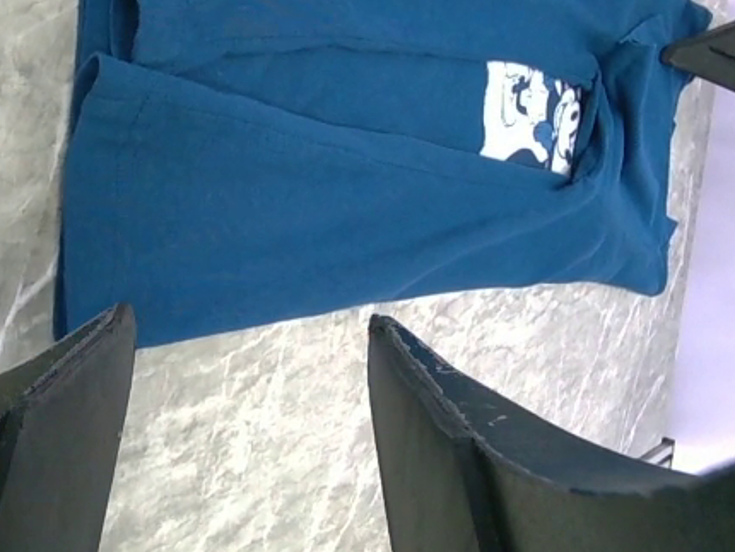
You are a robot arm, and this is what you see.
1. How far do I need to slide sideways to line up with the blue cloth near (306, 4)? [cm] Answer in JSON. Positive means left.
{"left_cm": -1.7}
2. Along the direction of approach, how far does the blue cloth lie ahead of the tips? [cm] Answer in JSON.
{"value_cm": 18.0}
